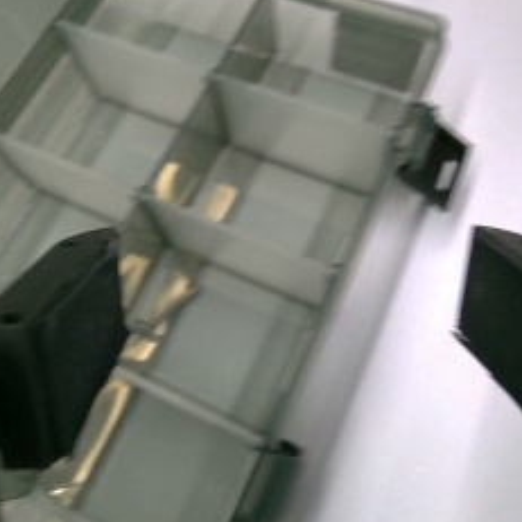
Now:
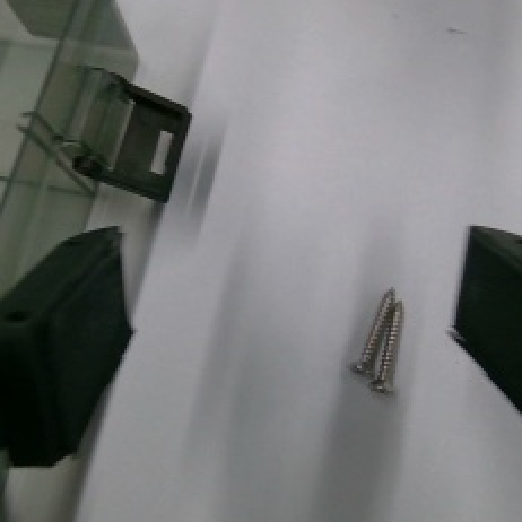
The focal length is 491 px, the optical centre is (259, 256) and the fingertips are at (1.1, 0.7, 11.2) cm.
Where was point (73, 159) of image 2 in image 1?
[398, 167]
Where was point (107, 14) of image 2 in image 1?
[430, 70]
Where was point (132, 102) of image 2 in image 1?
[433, 133]
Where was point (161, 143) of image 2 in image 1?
[446, 167]
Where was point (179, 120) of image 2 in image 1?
[462, 153]
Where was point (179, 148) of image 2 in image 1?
[458, 174]
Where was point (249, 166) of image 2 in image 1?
[497, 198]
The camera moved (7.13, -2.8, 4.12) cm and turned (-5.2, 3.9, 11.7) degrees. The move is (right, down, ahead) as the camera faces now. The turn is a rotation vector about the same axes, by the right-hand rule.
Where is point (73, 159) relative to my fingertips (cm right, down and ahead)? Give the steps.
Match in image 1: (398, 167)
Lens distortion: small
Without the rotation = (398, 167) rotated by (5.2, -3.9, -11.7) degrees = (340, 99)
Shift in x = 340 − 73 = 267 px
Pixels from centre = 340 − 259 = 81 px
Depth = (focal length × move right − pixels from centre × move ahead) ÷ shift = (491 × 7.13 − 81 × 4.12) ÷ 267 = (3500.83 − 333.72) ÷ 267 = 3167.11 ÷ 267 = 11.9 cm
Right of the camera = (x − centre x) × depth ÷ focal length = (73 − 259) × 11.9 ÷ 491 = -4.5 cm
Down from the camera = (y − centre y) × depth ÷ focal length = (159 − 256) × 11.9 ÷ 491 = -2.4 cm
From the fingertips = (right, down, depth) − fingertips = (-4.5, -2.4, 11.9) − (1.1, 0.7, 11.2) = (-5.6, -3.1, 0.7) cm
Between the fingers? no
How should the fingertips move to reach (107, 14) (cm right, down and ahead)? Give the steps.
Match in image 1: (430, 70)
Lens distortion: small
Without the rotation = (430, 70) rotated by (5.2, -3.9, -11.7) degrees = (353, -7)
Shift in x = 353 − 107 = 246 px
Pixels from centre = 353 − 259 = 94 px
Depth = (focal length × move right − pixels from centre × move ahead) ÷ shift = (491 × 7.13 − 94 × 4.12) ÷ 246 = (3500.83 − 387.28) ÷ 246 = 3113.55 ÷ 246 = 12.7 cm
Right of the camera = (x − centre x) × depth ÷ focal length = (107 − 259) × 12.7 ÷ 491 = -3.9 cm
Down from the camera = (y − centre y) × depth ÷ focal length = (14 − 256) × 12.7 ÷ 491 = -6.3 cm
From the fingertips = (right, down, depth) − fingertips = (-3.9, -6.3, 12.7) − (1.1, 0.7, 11.2) = (-5.0, -7.0, 1.5) cm
Between the fingers? no
